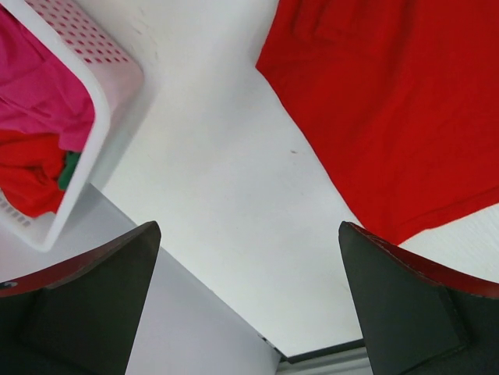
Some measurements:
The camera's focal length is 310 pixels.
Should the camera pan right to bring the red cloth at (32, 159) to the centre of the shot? no
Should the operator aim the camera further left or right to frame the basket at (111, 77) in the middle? left
